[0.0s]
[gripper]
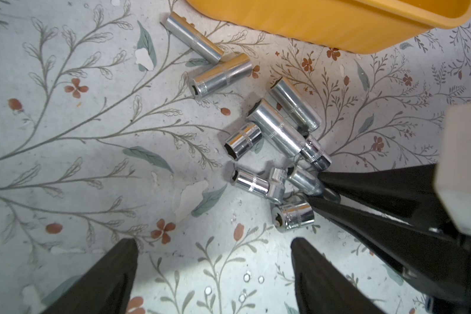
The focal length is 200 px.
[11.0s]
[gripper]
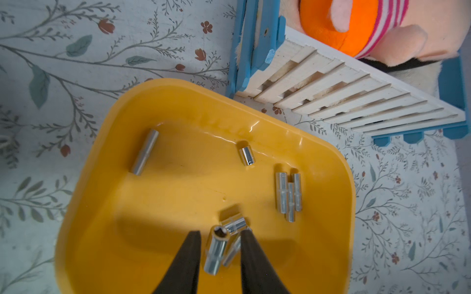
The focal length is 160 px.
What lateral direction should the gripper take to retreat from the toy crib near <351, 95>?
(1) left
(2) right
1
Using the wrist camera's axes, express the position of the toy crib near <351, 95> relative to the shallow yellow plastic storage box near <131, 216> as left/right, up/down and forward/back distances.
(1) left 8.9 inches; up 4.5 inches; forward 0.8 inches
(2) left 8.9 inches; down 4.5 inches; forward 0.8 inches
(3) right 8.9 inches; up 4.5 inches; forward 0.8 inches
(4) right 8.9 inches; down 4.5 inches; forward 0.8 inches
3
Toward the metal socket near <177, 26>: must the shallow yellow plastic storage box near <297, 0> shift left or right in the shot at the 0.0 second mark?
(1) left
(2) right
1
